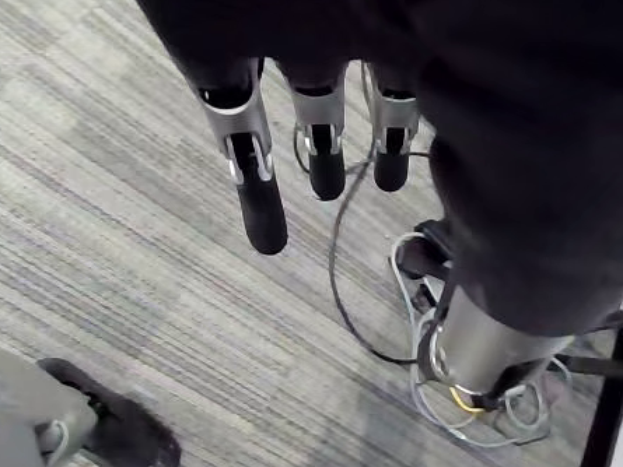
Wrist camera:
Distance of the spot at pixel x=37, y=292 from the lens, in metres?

0.519 metres

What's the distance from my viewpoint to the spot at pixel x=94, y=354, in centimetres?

51.8 centimetres

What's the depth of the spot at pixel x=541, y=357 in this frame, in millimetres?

87 millimetres

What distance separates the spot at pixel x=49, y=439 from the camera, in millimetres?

259 millimetres

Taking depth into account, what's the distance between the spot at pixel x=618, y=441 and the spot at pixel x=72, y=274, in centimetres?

86.5 centimetres

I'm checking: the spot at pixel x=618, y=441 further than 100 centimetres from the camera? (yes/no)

no

